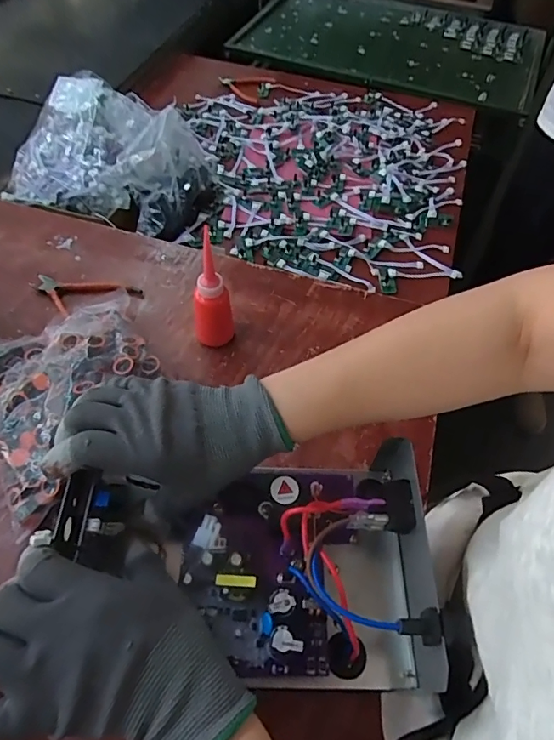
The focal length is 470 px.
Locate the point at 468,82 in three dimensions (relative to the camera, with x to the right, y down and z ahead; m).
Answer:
(0.529, -0.793, 1.301)

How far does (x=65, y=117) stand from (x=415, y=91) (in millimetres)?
862

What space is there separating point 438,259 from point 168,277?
1.578 ft

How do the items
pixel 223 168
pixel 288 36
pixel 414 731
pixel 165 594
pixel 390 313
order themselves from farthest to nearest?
1. pixel 288 36
2. pixel 223 168
3. pixel 390 313
4. pixel 414 731
5. pixel 165 594

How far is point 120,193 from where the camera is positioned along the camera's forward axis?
83.8 centimetres

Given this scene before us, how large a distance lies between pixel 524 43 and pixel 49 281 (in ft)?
5.020

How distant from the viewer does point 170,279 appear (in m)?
0.675

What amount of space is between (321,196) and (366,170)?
0.444ft

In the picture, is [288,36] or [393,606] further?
[288,36]

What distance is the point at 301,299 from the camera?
26.03 inches

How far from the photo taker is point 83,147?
81.7cm

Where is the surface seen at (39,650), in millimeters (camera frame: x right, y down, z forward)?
(-119, 140, 236)

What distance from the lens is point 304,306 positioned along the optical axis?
0.655 meters

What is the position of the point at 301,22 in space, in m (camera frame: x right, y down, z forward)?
(0.073, -1.053, 1.431)

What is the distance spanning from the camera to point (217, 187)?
92.9 cm

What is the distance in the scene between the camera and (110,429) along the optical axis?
296 millimetres

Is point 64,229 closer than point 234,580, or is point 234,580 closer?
point 234,580

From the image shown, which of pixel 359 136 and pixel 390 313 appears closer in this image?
pixel 390 313

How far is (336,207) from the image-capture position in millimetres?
898

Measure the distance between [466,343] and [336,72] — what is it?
4.025 feet

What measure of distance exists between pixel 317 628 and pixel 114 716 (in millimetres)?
127

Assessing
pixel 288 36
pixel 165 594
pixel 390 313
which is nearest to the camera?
pixel 165 594

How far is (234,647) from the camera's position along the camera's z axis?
300mm
